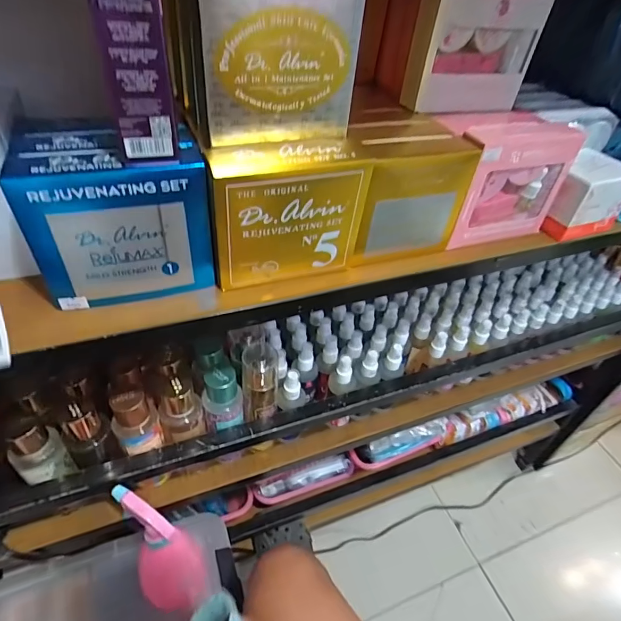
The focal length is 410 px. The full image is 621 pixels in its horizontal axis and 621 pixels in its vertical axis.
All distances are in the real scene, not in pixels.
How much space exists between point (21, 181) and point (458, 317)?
0.632 metres

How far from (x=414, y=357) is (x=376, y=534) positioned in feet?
2.322

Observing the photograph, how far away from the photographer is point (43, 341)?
0.332 metres

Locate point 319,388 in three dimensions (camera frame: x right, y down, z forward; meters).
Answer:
(0.015, 0.124, 0.656)

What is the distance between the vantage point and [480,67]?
1.487ft

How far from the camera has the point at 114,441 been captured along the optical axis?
0.510m

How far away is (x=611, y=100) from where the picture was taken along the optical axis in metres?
0.545

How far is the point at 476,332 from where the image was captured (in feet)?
2.210

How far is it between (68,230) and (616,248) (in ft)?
3.241

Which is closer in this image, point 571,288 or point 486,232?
point 486,232

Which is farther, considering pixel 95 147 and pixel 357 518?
pixel 357 518

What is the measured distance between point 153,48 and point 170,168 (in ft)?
0.250

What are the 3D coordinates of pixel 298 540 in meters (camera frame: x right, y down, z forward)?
(-0.024, 0.456, 0.818)

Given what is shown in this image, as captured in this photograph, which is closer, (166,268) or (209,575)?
(166,268)

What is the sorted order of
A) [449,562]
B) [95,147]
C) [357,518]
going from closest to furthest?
[95,147], [449,562], [357,518]

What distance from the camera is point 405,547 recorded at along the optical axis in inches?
43.88

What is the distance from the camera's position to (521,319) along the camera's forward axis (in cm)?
71.3

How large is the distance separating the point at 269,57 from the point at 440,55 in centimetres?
22.8

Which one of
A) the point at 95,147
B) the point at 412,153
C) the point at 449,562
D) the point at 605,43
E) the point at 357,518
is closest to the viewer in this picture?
the point at 95,147

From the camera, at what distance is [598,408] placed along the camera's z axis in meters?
1.096

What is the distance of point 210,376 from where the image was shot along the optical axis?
1.663 feet

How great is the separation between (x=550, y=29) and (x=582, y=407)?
86.9cm

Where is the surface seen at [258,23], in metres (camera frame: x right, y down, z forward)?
(-0.035, -0.194, 0.280)
